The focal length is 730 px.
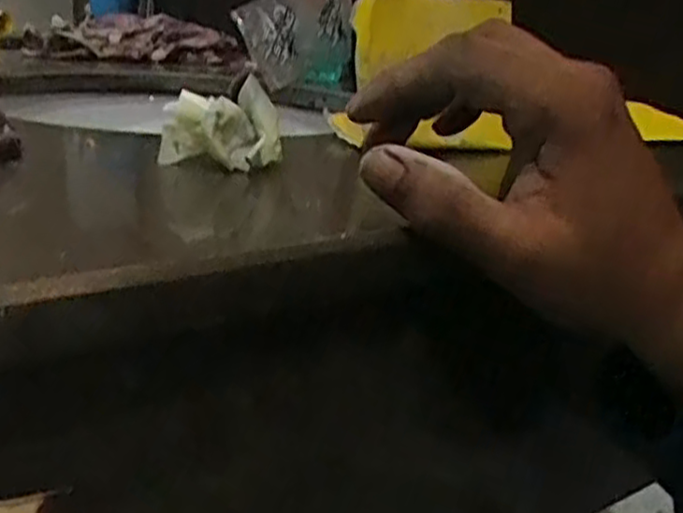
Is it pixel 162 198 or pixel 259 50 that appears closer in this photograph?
pixel 162 198

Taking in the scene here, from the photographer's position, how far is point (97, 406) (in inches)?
8.60

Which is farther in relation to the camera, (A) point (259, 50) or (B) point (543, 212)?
(A) point (259, 50)

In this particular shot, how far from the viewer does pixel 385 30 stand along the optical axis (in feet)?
1.166

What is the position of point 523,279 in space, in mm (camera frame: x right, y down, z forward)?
(63, 8, 254)

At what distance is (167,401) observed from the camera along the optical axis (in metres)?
0.236

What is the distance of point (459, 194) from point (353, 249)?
39 mm

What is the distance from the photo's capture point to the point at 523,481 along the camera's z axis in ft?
1.114

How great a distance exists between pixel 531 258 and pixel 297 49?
513 millimetres

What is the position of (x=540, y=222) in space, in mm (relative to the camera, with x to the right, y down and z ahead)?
(65, -11, 239)

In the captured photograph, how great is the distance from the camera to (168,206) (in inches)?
12.98

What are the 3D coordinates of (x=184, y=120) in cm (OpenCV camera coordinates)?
(-6.6, -5.7, 30.8)

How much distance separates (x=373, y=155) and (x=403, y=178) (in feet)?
0.040

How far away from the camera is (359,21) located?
0.363 metres

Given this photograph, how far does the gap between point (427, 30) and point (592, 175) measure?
0.145 meters

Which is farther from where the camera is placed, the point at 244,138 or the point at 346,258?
the point at 244,138

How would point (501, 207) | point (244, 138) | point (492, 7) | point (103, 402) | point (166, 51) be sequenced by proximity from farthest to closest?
point (166, 51), point (492, 7), point (244, 138), point (501, 207), point (103, 402)

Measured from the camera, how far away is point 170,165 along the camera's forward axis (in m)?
0.325

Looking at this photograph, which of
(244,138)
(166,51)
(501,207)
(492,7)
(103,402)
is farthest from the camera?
(166,51)

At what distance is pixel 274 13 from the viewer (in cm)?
68.8

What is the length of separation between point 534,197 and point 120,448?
156 millimetres

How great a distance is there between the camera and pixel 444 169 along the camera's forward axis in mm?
232
